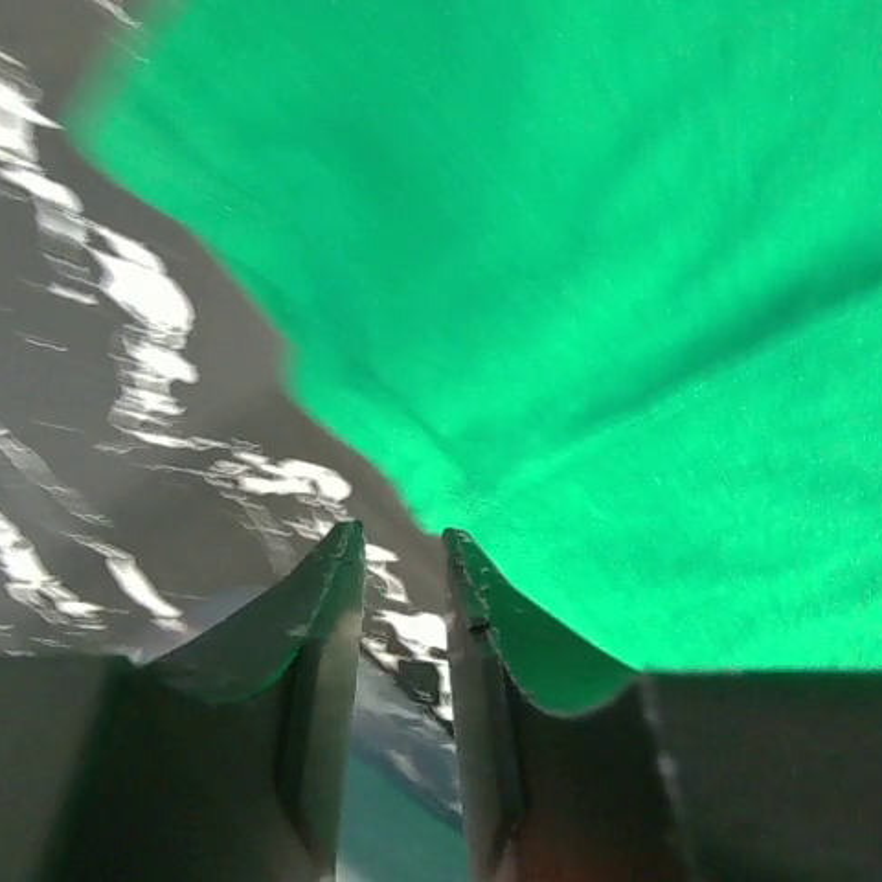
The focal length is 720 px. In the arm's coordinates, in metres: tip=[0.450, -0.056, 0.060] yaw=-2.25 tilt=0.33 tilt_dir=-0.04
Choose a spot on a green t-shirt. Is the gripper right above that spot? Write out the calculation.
Green t-shirt: pixel (631, 274)
Going straight down, the gripper lands at: (442, 416)
Error right in the picture ~ 0.040 m
Error up in the picture ~ 0.044 m
Picture right, in the arm's axes = (cos(yaw), sin(yaw)) = (cos(-2.25), sin(-2.25)) = (-0.628, -0.778)
Picture up, in the arm's axes = (-sin(yaw), cos(yaw)) = (0.778, -0.628)
Move = error right * picture right + error up * picture up = 0.040 * (-0.628, -0.778) + 0.044 * (0.778, -0.628) = (0.009, -0.059) m
New position = tip + move = (0.450, -0.056) + (0.009, -0.059) = (0.459, -0.115) m
Distance to move = sqrt(0.009**2 + (-0.059)**2) = 0.060 m
Lined up (within 0.02 m)? 0.060 >= 0.02, so no
